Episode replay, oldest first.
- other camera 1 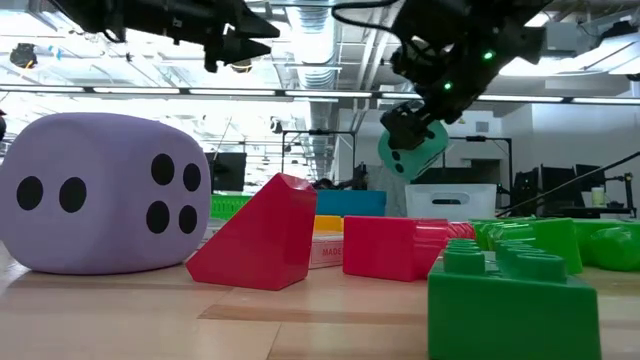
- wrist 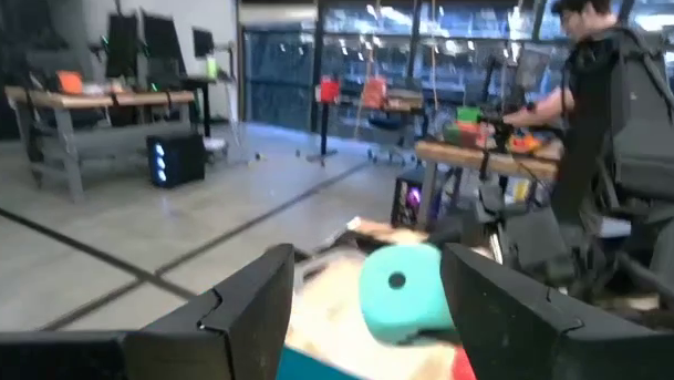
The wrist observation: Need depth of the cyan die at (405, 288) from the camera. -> About 0.321 meters.
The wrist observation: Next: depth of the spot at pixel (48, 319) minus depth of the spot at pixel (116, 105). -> About -1.534 meters.
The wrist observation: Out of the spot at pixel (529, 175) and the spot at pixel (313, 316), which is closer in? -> The spot at pixel (313, 316).
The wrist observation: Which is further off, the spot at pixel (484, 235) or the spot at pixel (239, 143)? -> The spot at pixel (239, 143).
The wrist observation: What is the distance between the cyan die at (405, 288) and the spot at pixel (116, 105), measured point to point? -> About 3.632 meters.
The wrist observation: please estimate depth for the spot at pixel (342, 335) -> About 0.503 meters.
